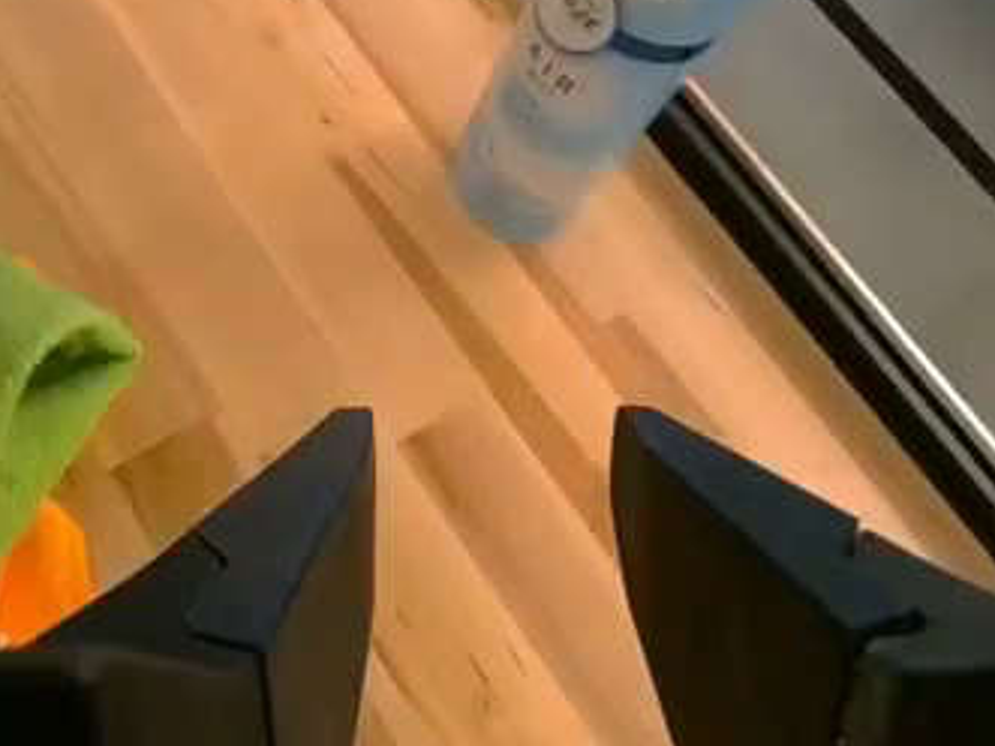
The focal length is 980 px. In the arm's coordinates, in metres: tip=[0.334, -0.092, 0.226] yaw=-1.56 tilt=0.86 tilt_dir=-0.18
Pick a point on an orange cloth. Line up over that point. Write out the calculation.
Orange cloth: pixel (40, 591)
Going straight down, the gripper lands at: (292, 670)
Offset right in the image ≈ -0.079 m
Offset up in the image ≈ 0.018 m
Image right, in the arm's axes = (cos(yaw), sin(yaw)) = (cos(-1.56), sin(-1.56)) = (0.011, -1.000)
Image up, in the arm's axes = (-sin(yaw), cos(yaw)) = (1.000, 0.011)
Move = offset right × image right + offset up × image up = -0.079 × (0.011, -1.000) + 0.018 × (1.000, 0.011) = (0.017, 0.079) m
Goal = tip + move = (0.334, -0.092) + (0.017, 0.079) = (0.351, -0.013) m
Length of the move = √(0.017² + 0.079²) = 0.081 m
Lined up before the move (within 0.02 m)? 0.081 ≥ 0.02, so no
